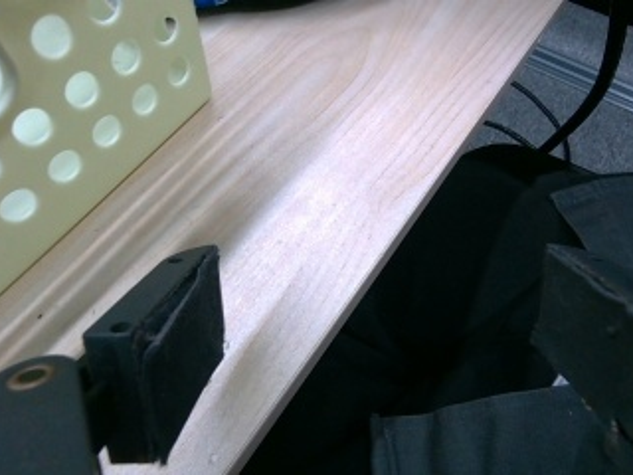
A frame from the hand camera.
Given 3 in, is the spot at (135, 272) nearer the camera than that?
Nope.
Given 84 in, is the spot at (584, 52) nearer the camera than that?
Yep.
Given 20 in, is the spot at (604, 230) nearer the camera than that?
Yep.
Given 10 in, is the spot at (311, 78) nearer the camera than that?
Yep.
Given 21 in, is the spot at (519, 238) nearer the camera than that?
Yep.
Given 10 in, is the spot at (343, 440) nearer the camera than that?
Yep.
